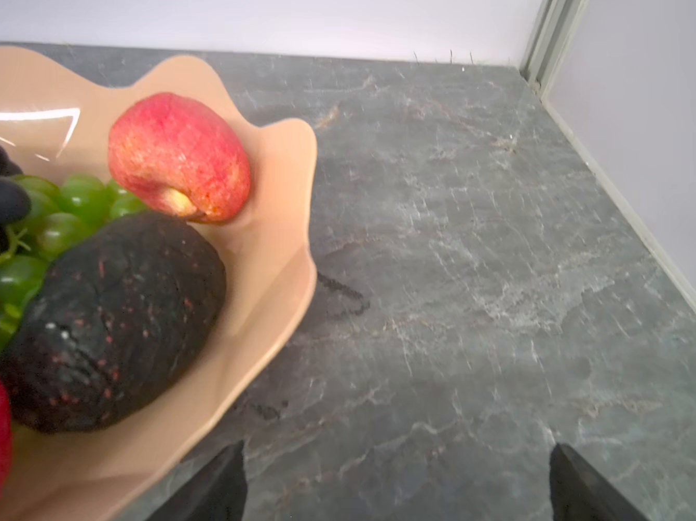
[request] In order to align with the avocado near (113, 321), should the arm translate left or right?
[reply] From what I can see, left.
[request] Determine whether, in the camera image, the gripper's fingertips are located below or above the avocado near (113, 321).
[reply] The gripper's fingertips appear below the avocado near (113, 321) in the camera image.
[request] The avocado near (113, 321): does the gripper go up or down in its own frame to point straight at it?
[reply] Move the gripper up.
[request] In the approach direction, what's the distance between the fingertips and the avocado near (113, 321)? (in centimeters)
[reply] Around 3.3 cm forward.
